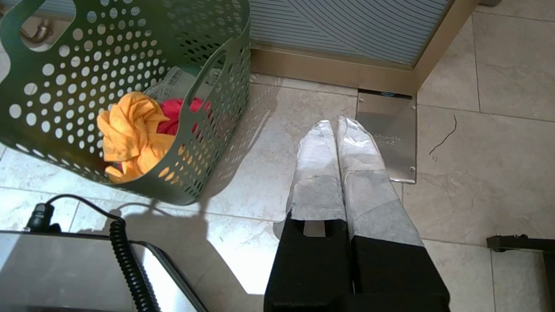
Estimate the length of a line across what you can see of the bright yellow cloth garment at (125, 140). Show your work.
True span ≈ 14.1 cm
Edges: (103, 156), (163, 114)
Span in the image = √((163 - 103)² + (156 - 114)²) = 73 px
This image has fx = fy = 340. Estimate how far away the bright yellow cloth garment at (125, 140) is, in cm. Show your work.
Depth = focal length × true span / span in the image = 340 × 14.1 / 73 = 65.7 cm
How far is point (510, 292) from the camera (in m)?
0.739
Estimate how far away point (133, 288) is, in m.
0.440
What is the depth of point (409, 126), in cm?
86.8
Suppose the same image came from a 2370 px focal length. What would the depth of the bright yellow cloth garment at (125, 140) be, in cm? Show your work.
Depth = focal length × true span / span in the image = 2370 × 14.1 / 73 = 457.8 cm
